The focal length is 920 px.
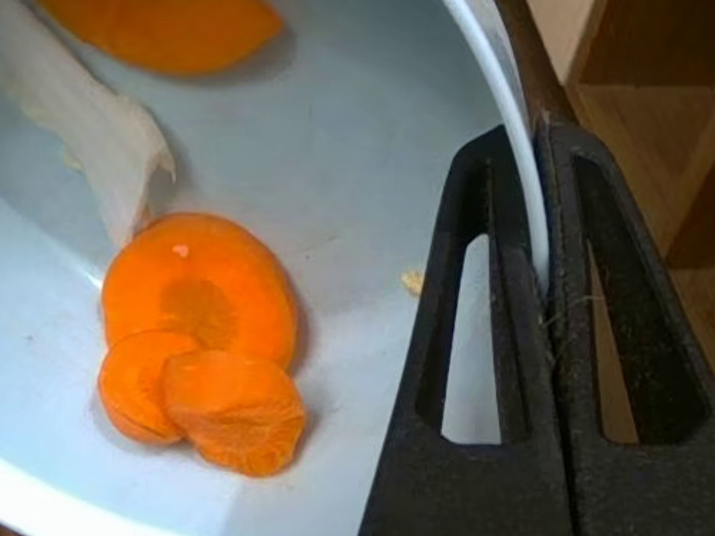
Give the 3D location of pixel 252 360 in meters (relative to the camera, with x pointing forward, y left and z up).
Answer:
(0.157, 0.017, -0.015)

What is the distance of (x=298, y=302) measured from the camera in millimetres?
167

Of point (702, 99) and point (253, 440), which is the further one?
point (702, 99)

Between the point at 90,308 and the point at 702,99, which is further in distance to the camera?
the point at 702,99

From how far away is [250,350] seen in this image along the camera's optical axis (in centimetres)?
15.9

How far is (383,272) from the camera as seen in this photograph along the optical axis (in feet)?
0.525

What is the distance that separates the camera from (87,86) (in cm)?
15.6

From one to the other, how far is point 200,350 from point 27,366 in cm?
3.0

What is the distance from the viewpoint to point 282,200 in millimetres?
163

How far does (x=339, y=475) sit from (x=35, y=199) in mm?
72

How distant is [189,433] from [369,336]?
0.109 feet

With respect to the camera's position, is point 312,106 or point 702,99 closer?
point 312,106

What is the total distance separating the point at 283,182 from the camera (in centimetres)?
16.1

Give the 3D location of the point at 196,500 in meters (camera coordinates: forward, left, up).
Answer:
(0.154, 0.025, -0.037)

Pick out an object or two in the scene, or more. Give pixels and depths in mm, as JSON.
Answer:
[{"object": "scraps", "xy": [198, 340], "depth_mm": 160}]

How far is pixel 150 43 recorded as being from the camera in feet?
0.497

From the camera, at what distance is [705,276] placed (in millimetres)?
585
